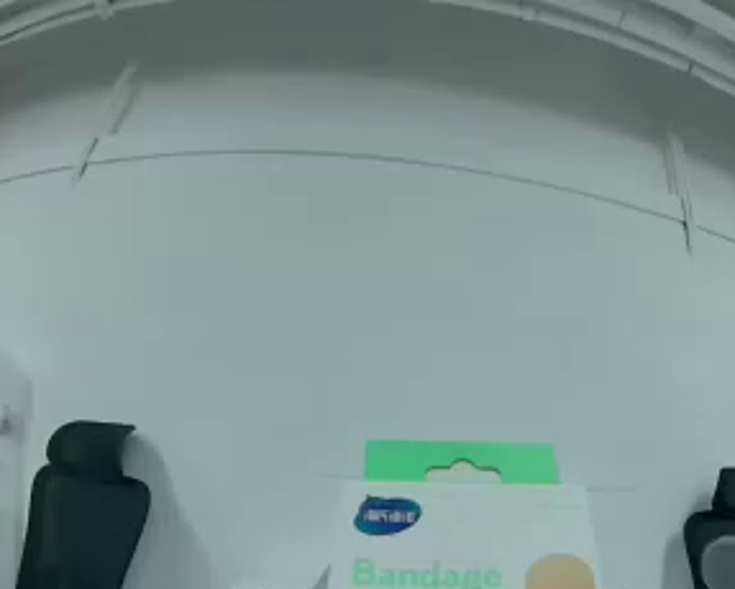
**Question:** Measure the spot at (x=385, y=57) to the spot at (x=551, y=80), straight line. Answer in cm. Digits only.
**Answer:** 75.5

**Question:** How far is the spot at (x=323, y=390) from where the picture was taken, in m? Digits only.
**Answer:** 1.129

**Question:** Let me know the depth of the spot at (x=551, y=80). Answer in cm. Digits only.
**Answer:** 168.4

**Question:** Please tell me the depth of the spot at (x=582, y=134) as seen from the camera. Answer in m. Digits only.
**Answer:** 1.531

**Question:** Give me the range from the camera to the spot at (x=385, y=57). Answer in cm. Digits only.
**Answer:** 174.6

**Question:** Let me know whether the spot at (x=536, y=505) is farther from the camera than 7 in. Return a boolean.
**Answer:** False

